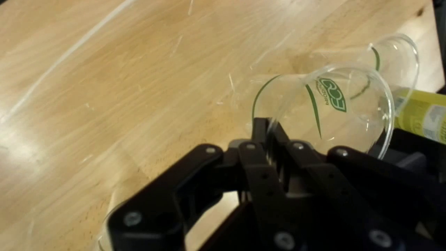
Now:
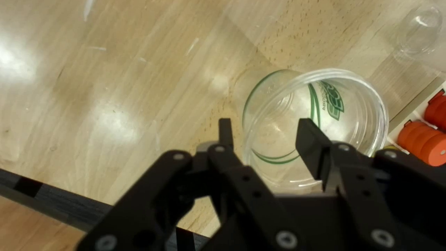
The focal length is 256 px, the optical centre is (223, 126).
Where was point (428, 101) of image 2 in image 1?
hidden
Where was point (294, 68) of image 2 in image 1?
hidden
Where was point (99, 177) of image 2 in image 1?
out of view
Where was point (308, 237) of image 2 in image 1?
on the gripper
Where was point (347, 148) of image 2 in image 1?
on the gripper
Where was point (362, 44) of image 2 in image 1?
hidden
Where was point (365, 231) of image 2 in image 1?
on the gripper
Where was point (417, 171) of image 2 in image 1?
on the gripper
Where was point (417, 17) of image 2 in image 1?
hidden
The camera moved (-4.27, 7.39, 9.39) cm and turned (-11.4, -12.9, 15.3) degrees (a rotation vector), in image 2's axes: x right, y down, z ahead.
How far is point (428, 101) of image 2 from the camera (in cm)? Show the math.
Match in image 1: hidden, so can't triangulate
Depth by eye: about 29.2 cm
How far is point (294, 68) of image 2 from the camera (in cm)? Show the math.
Match in image 1: hidden, so can't triangulate
Depth by eye: about 25.4 cm
